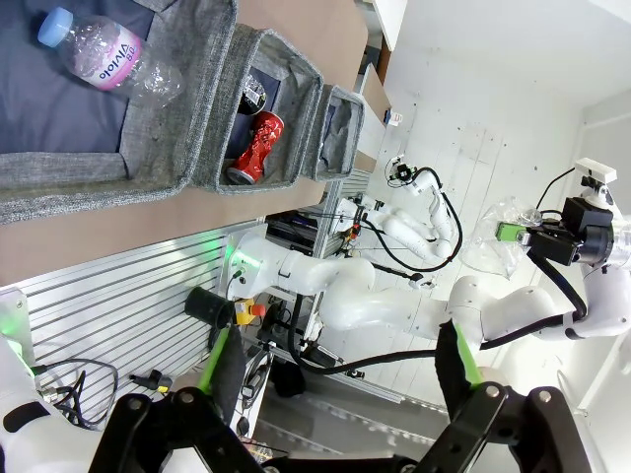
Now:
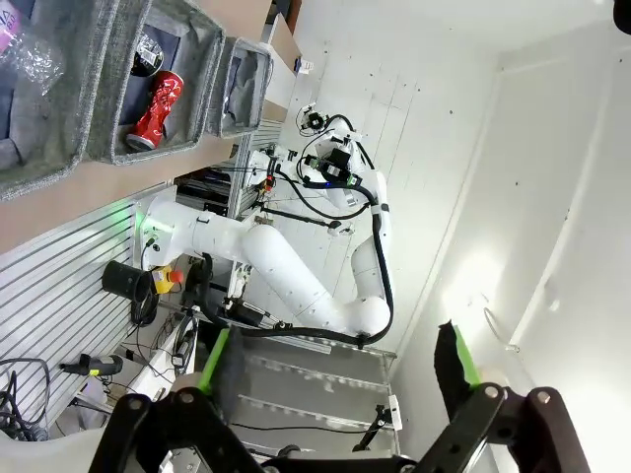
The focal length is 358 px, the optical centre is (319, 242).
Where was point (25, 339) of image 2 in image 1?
[100, 344]
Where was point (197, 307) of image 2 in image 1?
[274, 343]
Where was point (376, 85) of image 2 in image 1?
[463, 139]
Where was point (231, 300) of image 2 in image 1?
[306, 342]
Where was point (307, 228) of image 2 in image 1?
[388, 278]
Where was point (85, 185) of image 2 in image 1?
[184, 209]
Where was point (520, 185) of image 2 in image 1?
hidden
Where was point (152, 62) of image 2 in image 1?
[256, 102]
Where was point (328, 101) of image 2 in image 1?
[416, 154]
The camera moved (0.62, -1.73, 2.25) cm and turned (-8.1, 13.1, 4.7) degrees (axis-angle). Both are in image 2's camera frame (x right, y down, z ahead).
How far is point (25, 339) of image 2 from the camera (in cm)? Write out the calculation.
Same point in image 1: (100, 344)
Lens distortion: too large to triangulate
Depth by eye ≈ 47.2 cm
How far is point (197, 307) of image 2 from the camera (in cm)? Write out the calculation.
Same point in image 1: (274, 343)
Lens distortion: small
Without the rotation = (274, 343) rotated by (8.1, -13.1, -4.7) degrees = (196, 301)
Shift in y = 301 - 307 = -6 px, too small to triangulate
Depth by eye ≈ 119.3 cm
